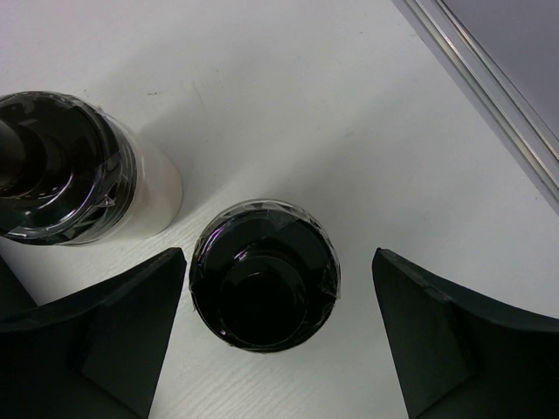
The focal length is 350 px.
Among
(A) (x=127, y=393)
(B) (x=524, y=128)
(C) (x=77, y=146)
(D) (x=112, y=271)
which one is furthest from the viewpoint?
(B) (x=524, y=128)

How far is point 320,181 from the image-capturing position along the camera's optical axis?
9.40 inches

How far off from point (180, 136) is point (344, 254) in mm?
138

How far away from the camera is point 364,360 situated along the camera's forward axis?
0.770ft

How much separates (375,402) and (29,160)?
0.799 ft

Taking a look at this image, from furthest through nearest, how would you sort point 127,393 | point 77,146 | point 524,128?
1. point 524,128
2. point 77,146
3. point 127,393

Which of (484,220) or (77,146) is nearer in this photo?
(77,146)

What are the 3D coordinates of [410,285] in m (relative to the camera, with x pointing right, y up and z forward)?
(0.040, -0.023, 0.103)

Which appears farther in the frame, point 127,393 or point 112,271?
point 112,271

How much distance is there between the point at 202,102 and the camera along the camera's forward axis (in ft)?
0.775

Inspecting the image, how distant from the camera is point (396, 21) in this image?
0.248 metres

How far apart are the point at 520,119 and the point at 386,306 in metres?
0.227

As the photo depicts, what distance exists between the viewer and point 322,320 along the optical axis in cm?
12.7

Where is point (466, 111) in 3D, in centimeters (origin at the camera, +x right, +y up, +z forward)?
(13.8, 7.0, 24.7)

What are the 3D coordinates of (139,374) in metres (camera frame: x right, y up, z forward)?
(-0.042, -0.051, 0.105)

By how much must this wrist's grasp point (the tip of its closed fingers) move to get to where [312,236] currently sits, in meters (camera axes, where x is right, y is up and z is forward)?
(0.013, 0.010, -0.024)

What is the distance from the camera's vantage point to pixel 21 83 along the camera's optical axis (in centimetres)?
22.9

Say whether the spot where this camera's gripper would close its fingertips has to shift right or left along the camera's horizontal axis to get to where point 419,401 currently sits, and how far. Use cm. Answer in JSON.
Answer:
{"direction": "right", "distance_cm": 4.1}

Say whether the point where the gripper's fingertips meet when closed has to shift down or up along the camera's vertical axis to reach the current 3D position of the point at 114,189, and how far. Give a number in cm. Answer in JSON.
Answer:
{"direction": "up", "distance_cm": 2.8}

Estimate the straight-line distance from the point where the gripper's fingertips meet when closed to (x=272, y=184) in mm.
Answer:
95

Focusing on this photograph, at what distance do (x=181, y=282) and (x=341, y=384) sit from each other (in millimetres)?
150

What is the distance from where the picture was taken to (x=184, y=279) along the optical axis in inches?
9.04

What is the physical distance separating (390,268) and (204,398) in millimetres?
173

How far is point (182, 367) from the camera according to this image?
0.745ft

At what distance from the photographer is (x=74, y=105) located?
0.124 m

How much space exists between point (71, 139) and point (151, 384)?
8.8 centimetres

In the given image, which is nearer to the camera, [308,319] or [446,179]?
[308,319]
